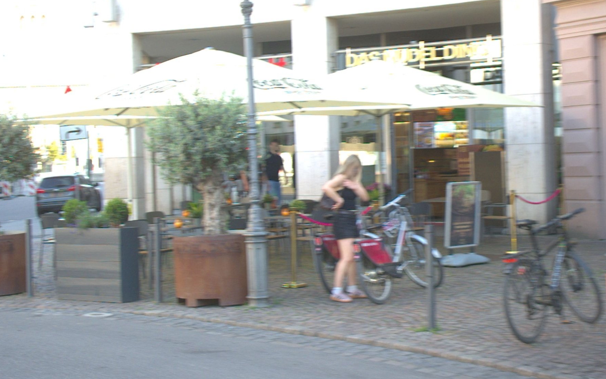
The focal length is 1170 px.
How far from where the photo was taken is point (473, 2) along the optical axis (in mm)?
21145

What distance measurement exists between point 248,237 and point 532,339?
3.86 m

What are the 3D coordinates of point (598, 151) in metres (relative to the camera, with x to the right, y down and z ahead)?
(4.79, -0.61, 18.94)

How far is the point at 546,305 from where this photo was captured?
9852mm

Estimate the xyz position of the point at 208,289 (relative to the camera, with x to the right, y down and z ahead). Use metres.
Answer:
(-1.01, 1.06, 12.57)

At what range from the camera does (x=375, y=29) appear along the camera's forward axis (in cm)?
2506

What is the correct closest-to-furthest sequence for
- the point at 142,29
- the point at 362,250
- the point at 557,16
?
1. the point at 362,250
2. the point at 557,16
3. the point at 142,29

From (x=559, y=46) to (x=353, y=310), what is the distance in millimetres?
10045

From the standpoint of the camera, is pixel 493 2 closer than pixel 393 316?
No

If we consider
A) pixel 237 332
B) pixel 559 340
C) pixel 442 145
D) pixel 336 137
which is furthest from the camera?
pixel 442 145

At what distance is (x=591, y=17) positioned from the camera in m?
18.9

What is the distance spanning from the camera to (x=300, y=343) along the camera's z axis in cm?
1041

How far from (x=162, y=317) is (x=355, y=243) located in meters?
2.21

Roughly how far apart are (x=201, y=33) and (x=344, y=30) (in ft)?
11.8

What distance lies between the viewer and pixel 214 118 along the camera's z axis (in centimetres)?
1246

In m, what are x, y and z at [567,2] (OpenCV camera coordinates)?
(4.35, -3.06, 19.28)

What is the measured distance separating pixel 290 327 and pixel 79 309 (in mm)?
2937

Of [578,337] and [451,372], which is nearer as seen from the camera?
[451,372]

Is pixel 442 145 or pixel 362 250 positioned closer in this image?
pixel 362 250

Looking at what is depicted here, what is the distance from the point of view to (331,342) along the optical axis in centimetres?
1047

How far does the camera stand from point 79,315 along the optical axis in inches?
481

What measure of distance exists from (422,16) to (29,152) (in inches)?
410

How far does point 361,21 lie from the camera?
2351cm
